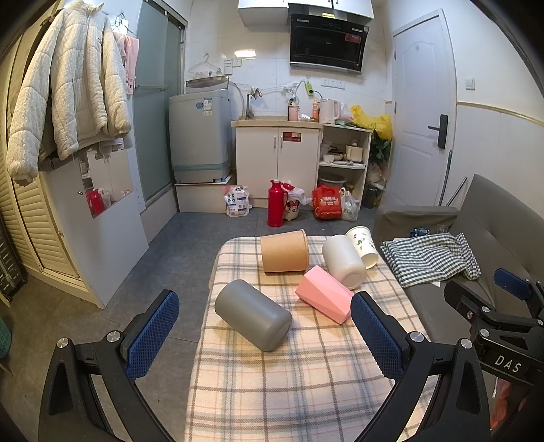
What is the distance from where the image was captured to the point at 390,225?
912 millimetres

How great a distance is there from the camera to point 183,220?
1759mm

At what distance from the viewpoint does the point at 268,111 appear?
6.023ft

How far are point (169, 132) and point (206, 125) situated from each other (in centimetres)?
34.4

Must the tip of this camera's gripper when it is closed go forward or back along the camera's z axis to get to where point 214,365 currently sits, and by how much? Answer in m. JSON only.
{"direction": "forward", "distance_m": 0.122}

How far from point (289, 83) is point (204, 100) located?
2.947 ft

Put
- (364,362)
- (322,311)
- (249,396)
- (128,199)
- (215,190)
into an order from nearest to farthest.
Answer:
(249,396) → (364,362) → (322,311) → (128,199) → (215,190)

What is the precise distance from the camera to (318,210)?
1.71 meters

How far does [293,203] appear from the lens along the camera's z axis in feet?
5.40

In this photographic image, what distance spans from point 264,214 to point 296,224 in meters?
0.32

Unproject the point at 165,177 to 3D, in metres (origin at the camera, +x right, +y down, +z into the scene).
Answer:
(-0.862, -0.483, 1.645)

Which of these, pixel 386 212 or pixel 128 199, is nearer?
pixel 386 212

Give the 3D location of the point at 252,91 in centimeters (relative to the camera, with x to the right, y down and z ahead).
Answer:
(-11.3, -134.2, 166.8)

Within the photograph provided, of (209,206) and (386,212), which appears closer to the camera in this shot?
(386,212)

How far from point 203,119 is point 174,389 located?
5.718ft

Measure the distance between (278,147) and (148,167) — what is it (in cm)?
106.9

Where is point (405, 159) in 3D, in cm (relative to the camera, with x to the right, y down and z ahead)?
(128.3, -66.4, 149.8)

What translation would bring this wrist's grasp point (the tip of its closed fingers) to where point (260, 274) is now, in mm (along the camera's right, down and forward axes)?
(-8, 51, 300)

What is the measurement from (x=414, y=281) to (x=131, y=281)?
145.9 centimetres

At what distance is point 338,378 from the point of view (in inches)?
9.08

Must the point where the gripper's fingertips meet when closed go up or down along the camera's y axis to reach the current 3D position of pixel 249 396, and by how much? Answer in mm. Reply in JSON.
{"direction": "down", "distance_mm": 180}

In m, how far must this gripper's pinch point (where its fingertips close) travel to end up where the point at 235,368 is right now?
0.20

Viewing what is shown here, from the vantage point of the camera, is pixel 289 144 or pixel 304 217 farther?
pixel 304 217

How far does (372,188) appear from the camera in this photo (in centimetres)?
196.2

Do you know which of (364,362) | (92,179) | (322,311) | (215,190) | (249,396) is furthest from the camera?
(215,190)

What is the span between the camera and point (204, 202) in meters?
1.83

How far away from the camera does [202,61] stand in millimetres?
1565
